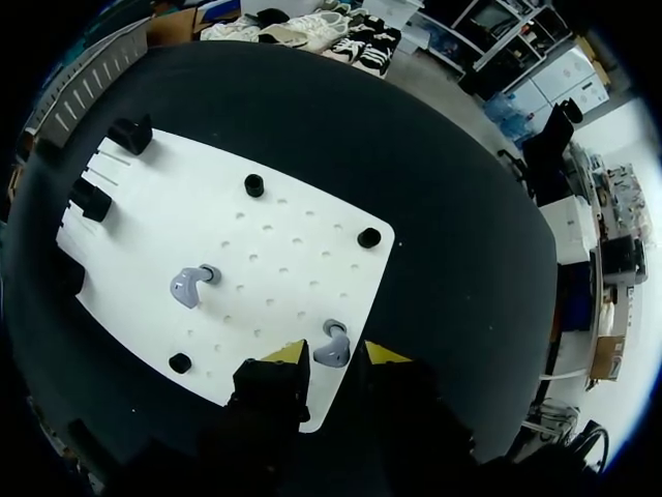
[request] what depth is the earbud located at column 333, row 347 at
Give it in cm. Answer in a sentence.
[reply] In this image, the depth of the earbud located at column 333, row 347 is roughly 9.9 centimetres.
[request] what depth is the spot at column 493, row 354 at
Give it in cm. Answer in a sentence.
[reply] In this image, the depth of the spot at column 493, row 354 is roughly 17.5 centimetres.
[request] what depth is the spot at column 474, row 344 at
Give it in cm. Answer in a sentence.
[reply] In this image, the depth of the spot at column 474, row 344 is roughly 16.9 centimetres.
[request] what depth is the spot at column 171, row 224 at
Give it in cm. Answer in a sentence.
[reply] In this image, the depth of the spot at column 171, row 224 is roughly 11.2 centimetres.
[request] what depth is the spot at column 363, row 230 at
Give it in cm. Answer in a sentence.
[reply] In this image, the depth of the spot at column 363, row 230 is roughly 14.5 centimetres.
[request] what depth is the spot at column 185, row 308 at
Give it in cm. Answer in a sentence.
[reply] In this image, the depth of the spot at column 185, row 308 is roughly 10.8 centimetres.
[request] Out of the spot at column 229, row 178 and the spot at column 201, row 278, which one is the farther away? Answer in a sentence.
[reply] Depth comparison of the spot at column 229, row 178 and the spot at column 201, row 278: the farther is the spot at column 229, row 178.
